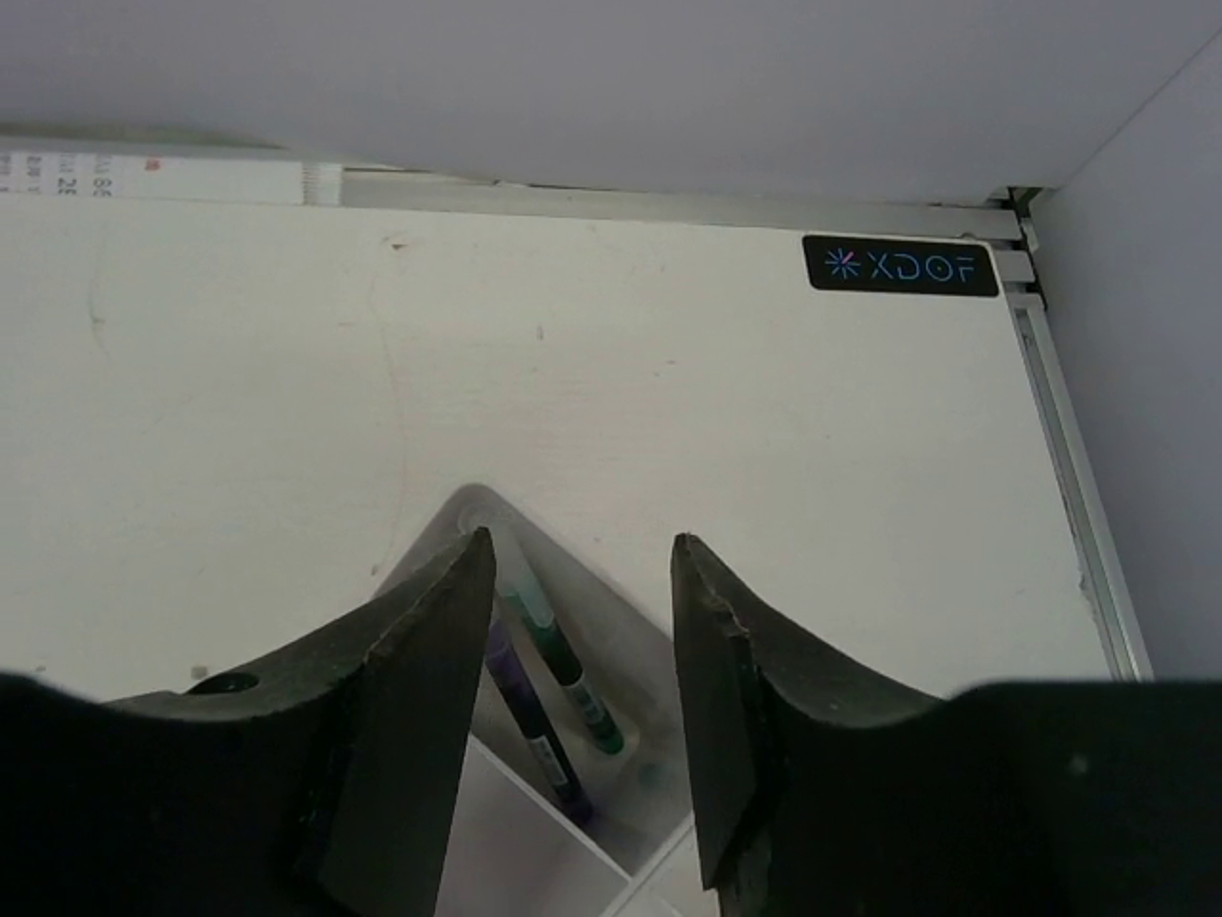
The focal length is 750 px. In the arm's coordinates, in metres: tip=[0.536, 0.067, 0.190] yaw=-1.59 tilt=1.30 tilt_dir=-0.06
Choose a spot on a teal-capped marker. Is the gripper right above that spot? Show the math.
Teal-capped marker: pixel (520, 591)
Where the gripper would land: (557, 627)
Error right in the image ≈ -0.011 m
Error up in the image ≈ 0.006 m
Image right, in the arm's axes = (cos(yaw), sin(yaw)) = (cos(-1.59), sin(-1.59)) = (-0.019, -1.000)
Image up, in the arm's axes = (-sin(yaw), cos(yaw)) = (1.000, -0.019)
Move = error right × image right + error up × image up = -0.011 × (-0.019, -1.000) + 0.006 × (1.000, -0.019) = (0.006, 0.011) m
New position = tip + move = (0.536, 0.067) + (0.006, 0.011) = (0.542, 0.078) m
Distance to move = √(0.006² + 0.011²) = 0.013 m
Lined up (within 0.02 m)? 0.013 < 0.02, so yes
